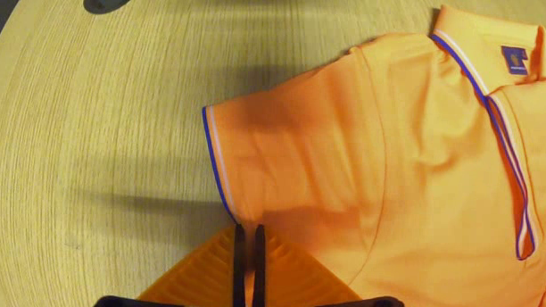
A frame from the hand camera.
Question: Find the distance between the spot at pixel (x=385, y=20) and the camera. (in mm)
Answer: Close to 189 mm.

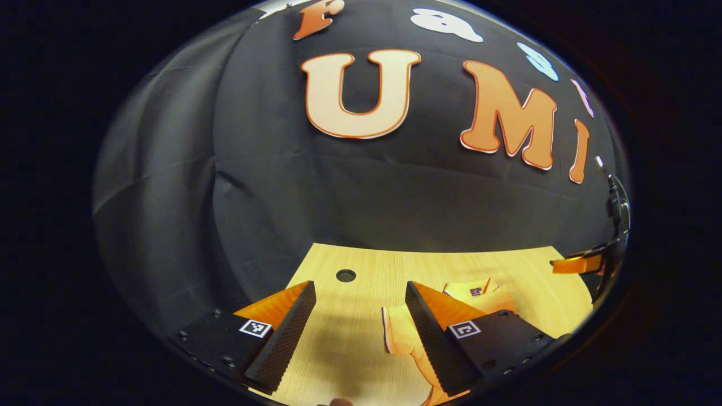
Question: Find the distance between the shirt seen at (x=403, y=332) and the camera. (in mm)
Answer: Close to 287 mm.

